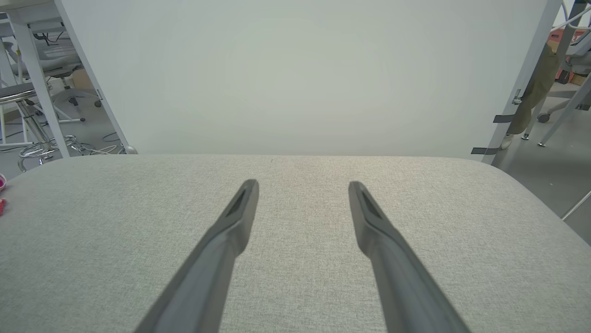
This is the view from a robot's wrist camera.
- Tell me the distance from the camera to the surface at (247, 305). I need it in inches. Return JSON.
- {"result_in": 8.7}
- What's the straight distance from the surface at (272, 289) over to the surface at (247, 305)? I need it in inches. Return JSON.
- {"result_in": 1.1}
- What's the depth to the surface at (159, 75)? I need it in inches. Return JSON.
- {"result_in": 25.8}
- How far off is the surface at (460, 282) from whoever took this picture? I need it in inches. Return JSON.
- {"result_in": 9.1}
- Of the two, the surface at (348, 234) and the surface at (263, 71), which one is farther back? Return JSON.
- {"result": "surface at (263, 71)"}
